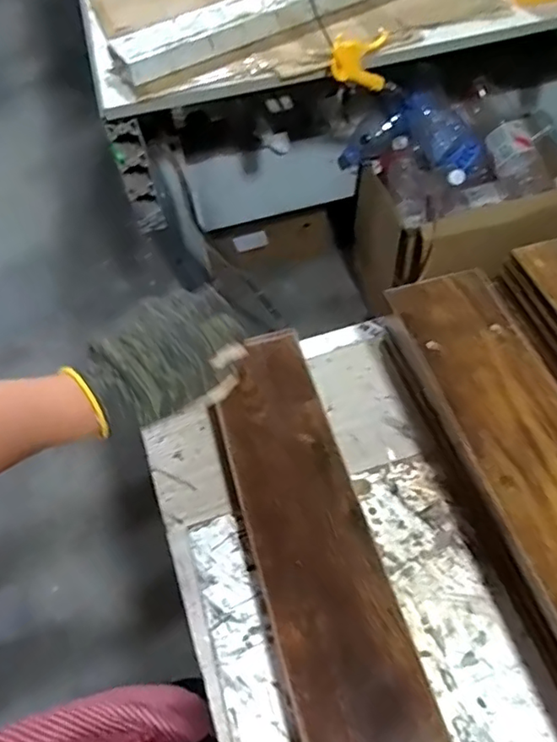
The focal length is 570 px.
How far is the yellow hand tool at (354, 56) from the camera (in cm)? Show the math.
Edge pixels: (379, 32), (379, 91)
Actual span across the line of sight ≈ 9.2 cm
Apparent span = 91 − 32 = 59 px
Distance from the camera = focal length × actual span ÷ apparent span = 570 × 9.2 ÷ 59 = 88.9 cm
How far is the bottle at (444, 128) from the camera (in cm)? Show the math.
Edge pixels: (409, 93), (469, 175)
Actual span across the line of sight ≈ 22.0 cm
Apparent span = √((469 − 409)² + (175 − 93)²) = 102 px
Distance from the camera = focal length × actual span ÷ apparent span = 570 × 22.0 ÷ 102 = 122.9 cm
